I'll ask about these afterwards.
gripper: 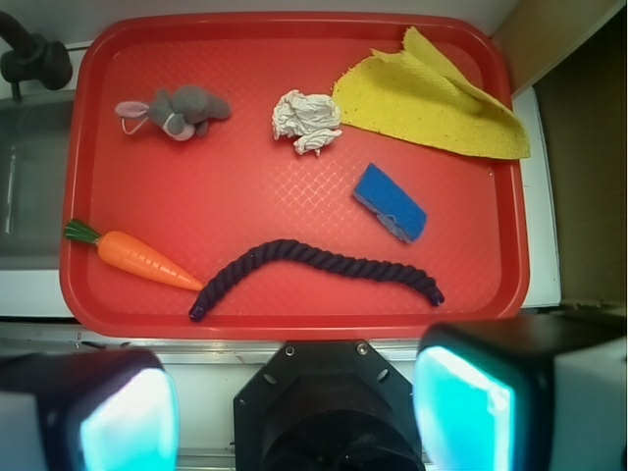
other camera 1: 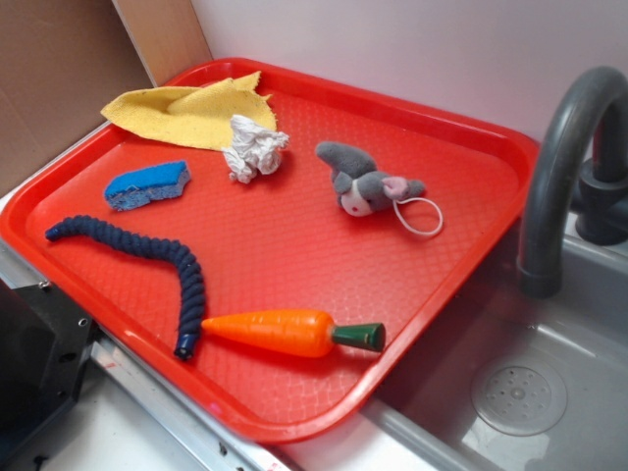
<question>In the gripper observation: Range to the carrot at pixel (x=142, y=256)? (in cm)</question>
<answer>About 26.2 cm from the camera.</answer>
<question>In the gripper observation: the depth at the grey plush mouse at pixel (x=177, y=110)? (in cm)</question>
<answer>I'd say 25.5 cm.</answer>
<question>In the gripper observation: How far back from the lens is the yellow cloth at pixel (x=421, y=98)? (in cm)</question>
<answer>The camera is 28.0 cm from the yellow cloth at pixel (x=421, y=98).</answer>
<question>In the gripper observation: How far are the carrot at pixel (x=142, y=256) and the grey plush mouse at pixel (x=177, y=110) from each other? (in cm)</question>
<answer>approx 12.2 cm</answer>
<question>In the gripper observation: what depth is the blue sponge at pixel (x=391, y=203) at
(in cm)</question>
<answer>About 26.8 cm.</answer>
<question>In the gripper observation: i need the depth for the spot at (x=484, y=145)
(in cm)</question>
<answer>Roughly 28.0 cm from the viewpoint.</answer>
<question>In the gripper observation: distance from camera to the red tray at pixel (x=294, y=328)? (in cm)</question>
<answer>That's 26.0 cm.</answer>
